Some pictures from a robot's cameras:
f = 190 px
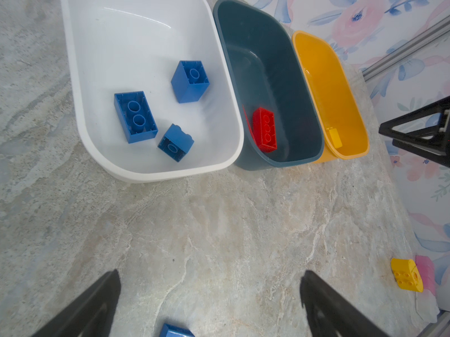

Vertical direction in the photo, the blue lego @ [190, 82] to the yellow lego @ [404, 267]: down.
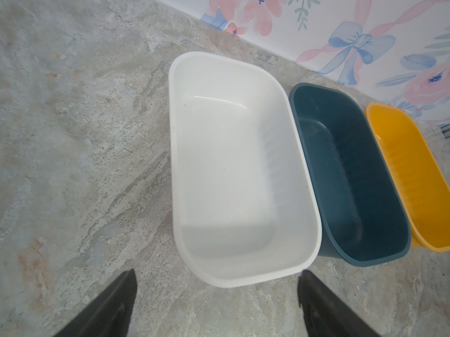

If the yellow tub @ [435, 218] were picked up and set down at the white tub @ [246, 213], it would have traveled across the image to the left.
